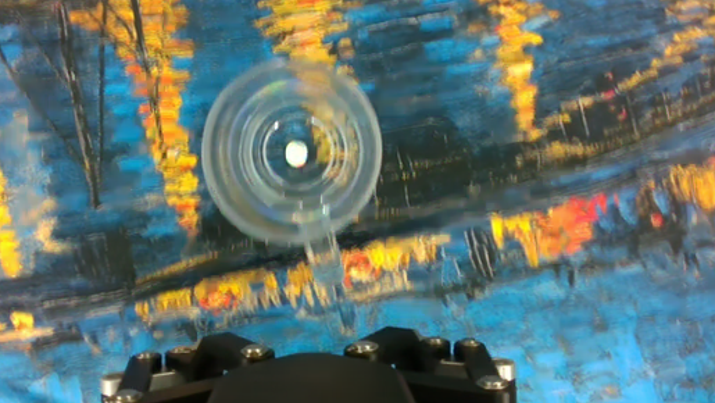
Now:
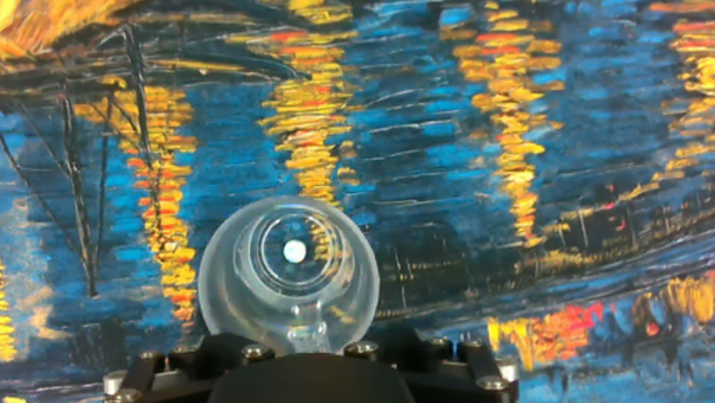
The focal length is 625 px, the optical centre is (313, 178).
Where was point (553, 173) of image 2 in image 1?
[552, 63]
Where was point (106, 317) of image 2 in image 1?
[111, 227]
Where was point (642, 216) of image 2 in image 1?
[642, 103]
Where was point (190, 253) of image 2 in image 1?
[192, 161]
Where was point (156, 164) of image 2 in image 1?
[154, 70]
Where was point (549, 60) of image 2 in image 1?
out of view
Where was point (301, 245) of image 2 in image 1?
[303, 147]
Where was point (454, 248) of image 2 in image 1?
[455, 143]
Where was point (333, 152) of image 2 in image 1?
[331, 50]
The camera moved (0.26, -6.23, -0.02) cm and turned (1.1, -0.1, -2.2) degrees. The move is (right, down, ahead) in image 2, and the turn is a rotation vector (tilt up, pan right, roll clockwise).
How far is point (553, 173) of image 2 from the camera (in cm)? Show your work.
In image 1: (552, 63)
Lens distortion: small
Corrected for the turn = (552, 63) rotated by (-1.1, 0.1, 2.2) degrees = (556, 85)
Shift in y = 85 − 173 = -88 px
Pixels from centre = 85 − 178 = -93 px
Depth = (focal length × move down − pixels from centre × move ahead) ÷ shift = (625 × (-6.23) − (-93) × (-0.02)) ÷ (-88) = (-3893.75 − 1.86) ÷ (-88) = -3895.61 ÷ (-88) = 44.3 cm
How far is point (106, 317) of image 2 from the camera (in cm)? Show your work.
In image 1: (111, 227)
Lens distortion: small
Corrected for the turn = (111, 227) rotated by (-1.1, 0.1, 2.2) degrees = (110, 231)
Shift in y = 231 − 317 = -86 px
Pixels from centre = 231 − 178 = 53 px
Depth = (focal length × move down − pixels from centre × move ahead) ÷ shift = (625 × (-6.23) − 53 × (-0.02)) ÷ (-86) = (-3893.75 − (-1.06)) ÷ (-86) = -3892.69 ÷ (-86) = 45.3 cm
